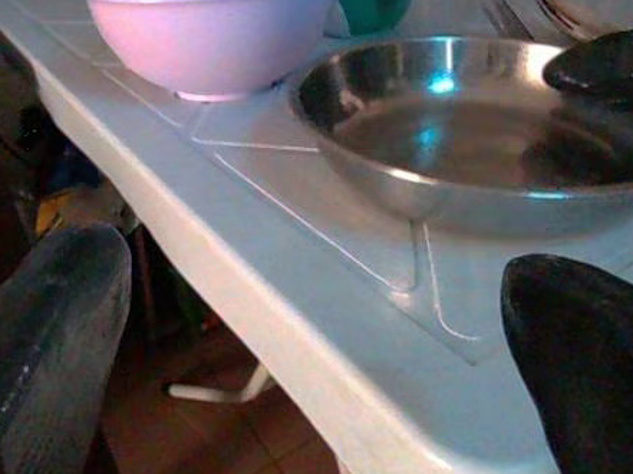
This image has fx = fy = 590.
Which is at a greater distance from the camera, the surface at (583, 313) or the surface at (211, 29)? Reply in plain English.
Of the surface at (583, 313) and the surface at (211, 29), the one sitting further away is the surface at (211, 29).
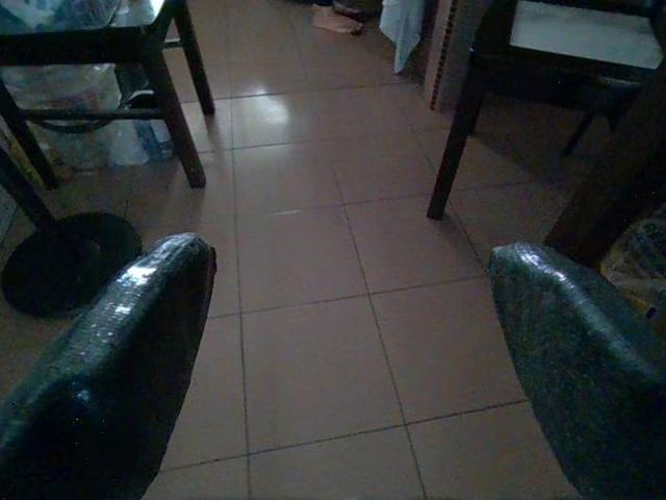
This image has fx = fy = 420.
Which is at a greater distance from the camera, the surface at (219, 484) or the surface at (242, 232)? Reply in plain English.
Of the surface at (219, 484) and the surface at (242, 232), the one sitting further away is the surface at (242, 232).
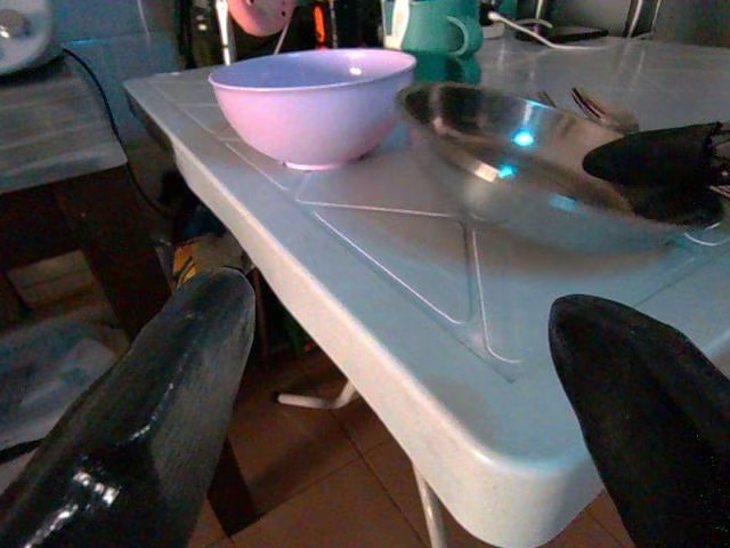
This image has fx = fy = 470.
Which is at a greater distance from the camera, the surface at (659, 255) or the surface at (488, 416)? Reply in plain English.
Of the surface at (659, 255) and the surface at (488, 416), the one sitting further away is the surface at (659, 255).
